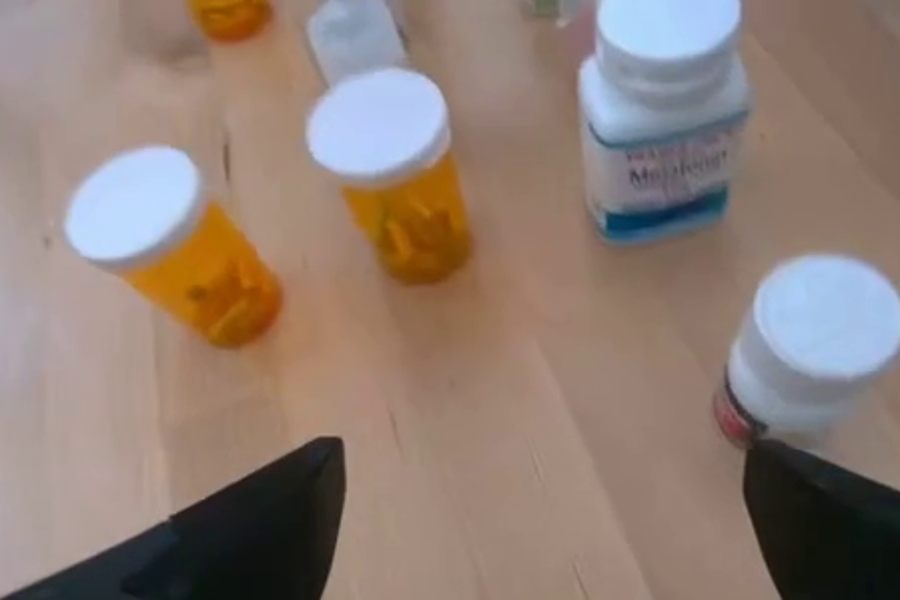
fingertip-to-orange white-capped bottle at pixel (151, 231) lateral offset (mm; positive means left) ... 115
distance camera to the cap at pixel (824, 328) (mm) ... 148
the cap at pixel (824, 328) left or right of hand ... right
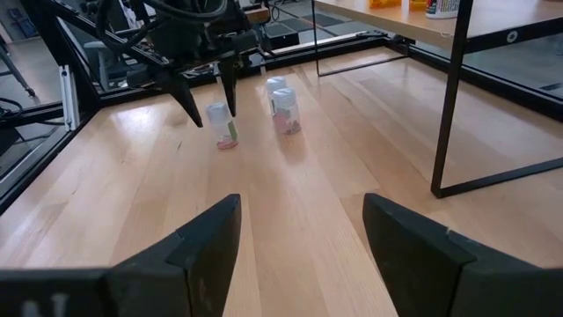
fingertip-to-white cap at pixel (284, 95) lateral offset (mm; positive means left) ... 5
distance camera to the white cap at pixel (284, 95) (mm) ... 397
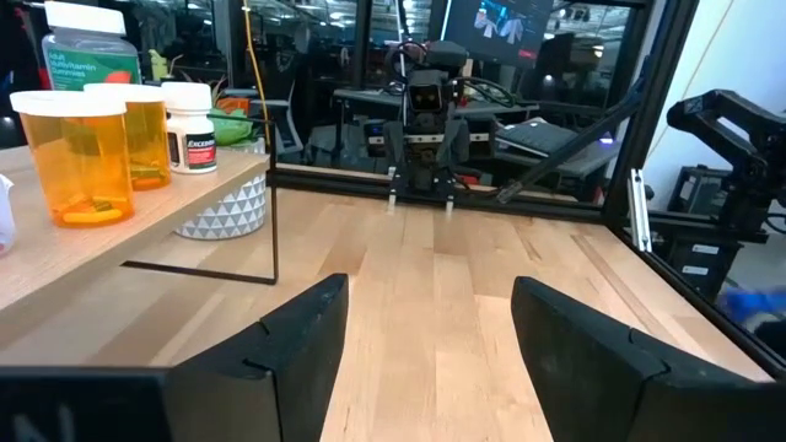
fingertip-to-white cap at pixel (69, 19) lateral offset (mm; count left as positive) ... 265
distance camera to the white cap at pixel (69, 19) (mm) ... 306
